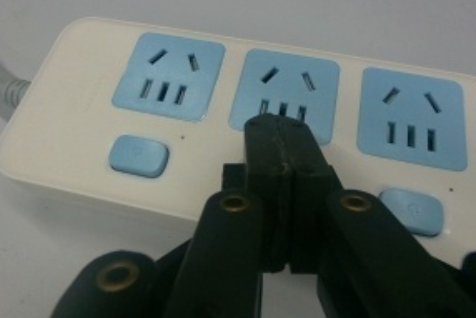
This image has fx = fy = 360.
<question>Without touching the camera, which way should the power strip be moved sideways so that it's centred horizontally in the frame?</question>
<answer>right</answer>
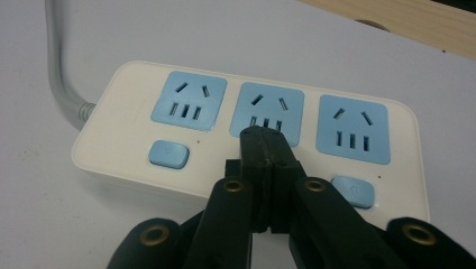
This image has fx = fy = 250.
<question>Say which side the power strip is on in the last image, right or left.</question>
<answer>left</answer>
